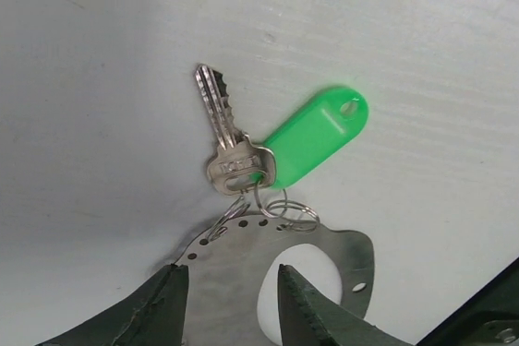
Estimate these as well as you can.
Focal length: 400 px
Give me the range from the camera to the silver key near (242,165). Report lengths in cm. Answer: The depth is 14.6 cm.
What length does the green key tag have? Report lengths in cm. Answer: Around 3.7 cm long.
